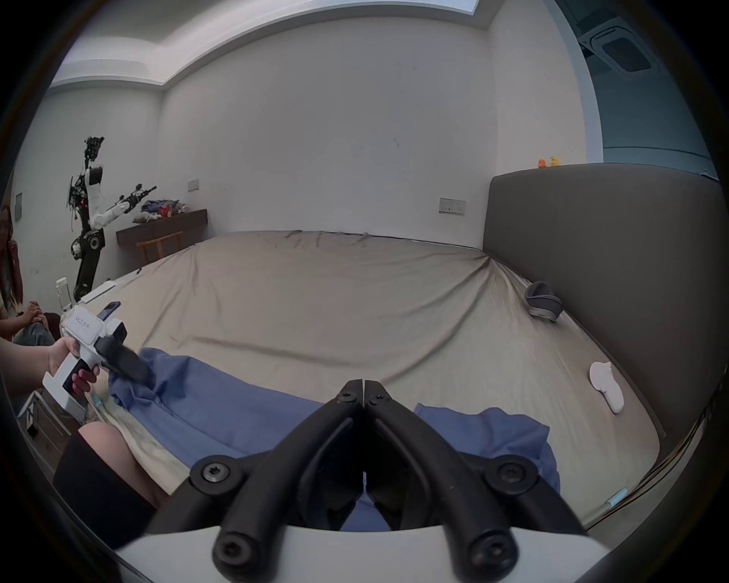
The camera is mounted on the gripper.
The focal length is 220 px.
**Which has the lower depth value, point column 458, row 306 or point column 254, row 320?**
point column 254, row 320

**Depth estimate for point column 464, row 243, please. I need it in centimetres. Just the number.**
135.3

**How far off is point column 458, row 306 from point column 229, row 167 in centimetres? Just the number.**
190.5

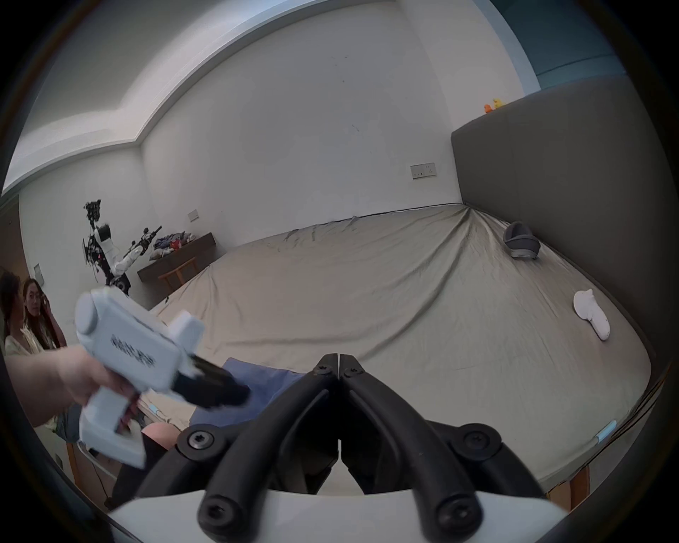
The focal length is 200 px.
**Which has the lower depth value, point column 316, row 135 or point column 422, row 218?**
point column 422, row 218

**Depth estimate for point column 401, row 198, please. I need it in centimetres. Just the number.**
133.8

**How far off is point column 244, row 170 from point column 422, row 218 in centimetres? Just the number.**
144.6

